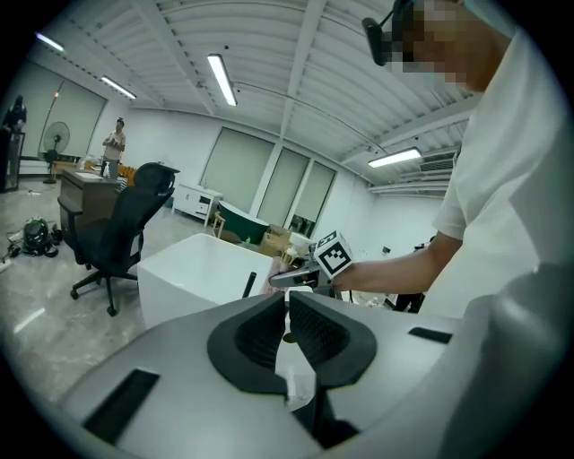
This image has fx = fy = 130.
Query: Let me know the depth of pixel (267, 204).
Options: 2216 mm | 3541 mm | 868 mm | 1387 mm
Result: 3541 mm
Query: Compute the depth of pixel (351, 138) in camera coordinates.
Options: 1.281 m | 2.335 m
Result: 2.335 m
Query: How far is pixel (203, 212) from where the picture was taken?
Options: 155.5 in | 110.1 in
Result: 110.1 in
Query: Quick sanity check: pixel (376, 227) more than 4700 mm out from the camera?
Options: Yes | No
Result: No
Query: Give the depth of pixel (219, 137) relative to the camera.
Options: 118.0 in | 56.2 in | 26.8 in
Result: 118.0 in
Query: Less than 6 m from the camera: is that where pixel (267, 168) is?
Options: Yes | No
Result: Yes
